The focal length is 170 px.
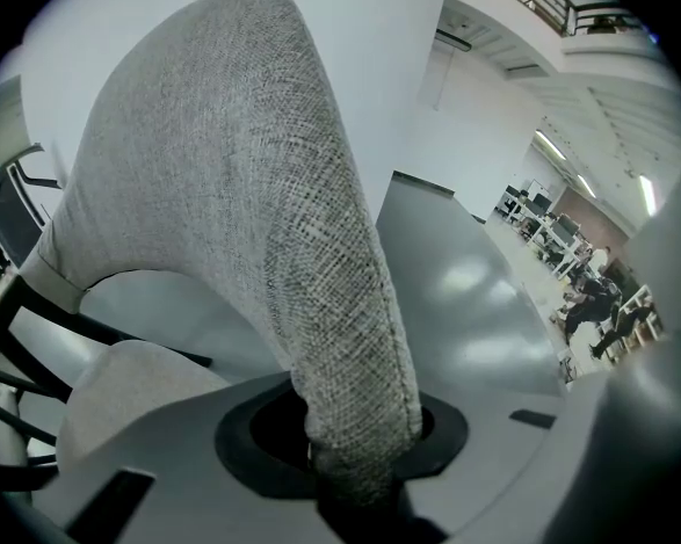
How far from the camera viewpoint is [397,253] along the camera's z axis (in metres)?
1.19

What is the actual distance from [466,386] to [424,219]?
1.54 m

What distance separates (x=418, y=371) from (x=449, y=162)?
3334mm

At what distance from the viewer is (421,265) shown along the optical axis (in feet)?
3.81

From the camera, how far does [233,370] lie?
0.52 meters

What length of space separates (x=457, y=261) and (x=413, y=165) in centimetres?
223.3

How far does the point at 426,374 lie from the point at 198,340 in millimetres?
962

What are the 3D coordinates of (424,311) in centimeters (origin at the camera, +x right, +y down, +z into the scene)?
(45.3, 21.1, 88.4)

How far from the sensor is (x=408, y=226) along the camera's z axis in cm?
150.4

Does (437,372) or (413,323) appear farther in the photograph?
(413,323)

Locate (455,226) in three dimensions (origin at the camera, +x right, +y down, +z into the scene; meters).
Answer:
(1.329, -0.531, 1.807)

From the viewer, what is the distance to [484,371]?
2.247 feet

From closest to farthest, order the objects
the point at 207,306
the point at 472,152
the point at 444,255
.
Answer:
1. the point at 207,306
2. the point at 444,255
3. the point at 472,152

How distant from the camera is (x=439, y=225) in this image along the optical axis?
169.9 centimetres

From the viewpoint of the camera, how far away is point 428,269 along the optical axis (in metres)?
1.14

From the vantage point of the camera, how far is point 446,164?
2520 millimetres

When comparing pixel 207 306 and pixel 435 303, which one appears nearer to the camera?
pixel 207 306

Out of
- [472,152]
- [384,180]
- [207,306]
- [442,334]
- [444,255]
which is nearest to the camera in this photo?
[384,180]

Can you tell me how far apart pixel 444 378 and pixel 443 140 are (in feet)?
10.83

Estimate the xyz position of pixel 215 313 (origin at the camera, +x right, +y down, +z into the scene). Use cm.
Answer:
(-53.6, 17.6, 63.5)

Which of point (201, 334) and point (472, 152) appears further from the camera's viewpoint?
point (472, 152)

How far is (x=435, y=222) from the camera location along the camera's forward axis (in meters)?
1.74

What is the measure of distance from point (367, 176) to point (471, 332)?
38.96 inches
